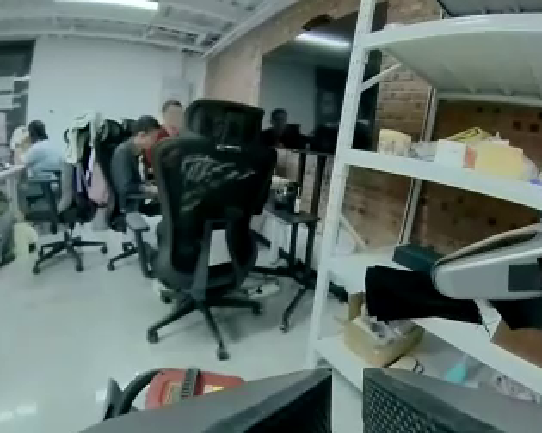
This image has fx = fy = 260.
I want to know how far the surface at (434, 134) is from the camera.
=> 4.0ft.
Is the surface at (498, 272) at less than 0.2ft from the camera? Answer yes or no.
=> No.
Distance, the surface at (412, 366) to the surface at (296, 284)?
=> 4.0ft.
Tell me how far into the scene the surface at (486, 110) sits, measured from the camera.
=> 3.1ft.
